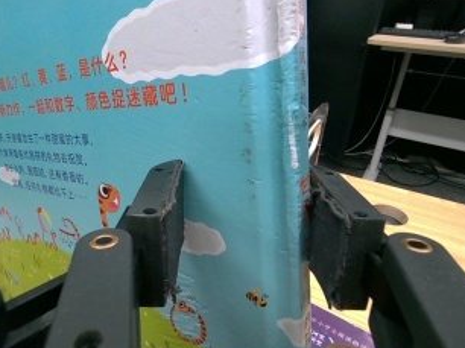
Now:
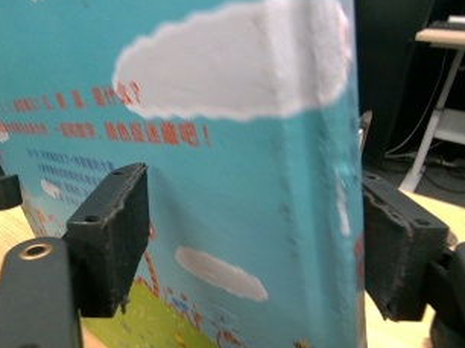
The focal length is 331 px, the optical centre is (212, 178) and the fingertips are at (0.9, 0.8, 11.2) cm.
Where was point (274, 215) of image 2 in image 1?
[237, 159]
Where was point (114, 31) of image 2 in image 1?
[113, 4]
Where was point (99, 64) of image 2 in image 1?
[91, 36]
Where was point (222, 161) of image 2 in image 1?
[196, 115]
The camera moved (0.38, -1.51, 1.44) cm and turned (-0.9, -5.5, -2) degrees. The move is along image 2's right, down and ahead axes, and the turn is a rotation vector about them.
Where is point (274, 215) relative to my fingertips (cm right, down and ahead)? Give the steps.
Same point in image 1: (237, 159)
Lens distortion: small
With the camera's turn undone = (237, 159) rotated by (0.9, 5.5, 2) degrees = (270, 155)
Shift in y = 155 - 215 = -60 px
Pixels from centre = 155 - 178 = -23 px
Depth = (focal length × move down - pixels from centre × move ahead) / shift = (331 × (-1.51) - (-23) × 1.44) / (-60) = (-499.81 - (-33.12)) / (-60) = -466.69 / (-60) = 7.8 cm
Right of the camera = (x - centre x) × depth / focal length = (274 - 212) × 7.8 / 331 = 1.5 cm
Down from the camera = (y - centre y) × depth / focal length = (215 - 178) × 7.8 / 331 = 0.9 cm
Offset = (right, down, depth) - fingertips = (1.5, 0.9, 7.8) - (0.9, 0.8, 11.2) = (0.6, 0.1, -3.4) cm
Between the fingers? maybe
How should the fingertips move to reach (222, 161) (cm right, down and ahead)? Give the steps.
Same point in image 1: (196, 115)
Lens distortion: small
With the camera's turn undone = (196, 115) rotated by (0.9, 5.5, 2) degrees = (230, 110)
Shift in y = 110 - 161 = -51 px
Pixels from centre = 110 - 178 = -68 px
Depth = (focal length × move down - pixels from centre × move ahead) / shift = (331 × (-1.51) - (-68) × 1.44) / (-51) = (-499.81 - (-97.92)) / (-51) = -401.89 / (-51) = 7.9 cm
Right of the camera = (x - centre x) × depth / focal length = (222 - 212) × 7.9 / 331 = 0.2 cm
Down from the camera = (y - centre y) × depth / focal length = (161 - 178) × 7.9 / 331 = -0.4 cm
Offset = (right, down, depth) - fingertips = (0.2, -0.4, 7.9) - (0.9, 0.8, 11.2) = (-0.7, -1.2, -3.3) cm
Between the fingers? no
